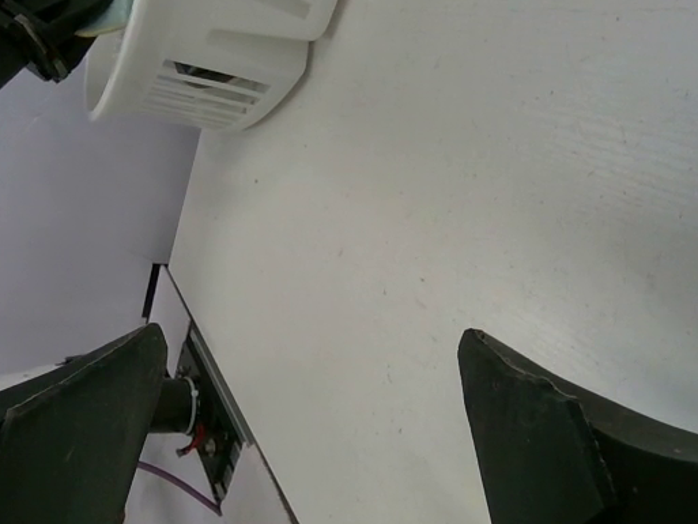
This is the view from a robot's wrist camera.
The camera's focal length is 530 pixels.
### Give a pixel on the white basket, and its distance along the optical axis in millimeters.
x=226, y=44, 440 mm

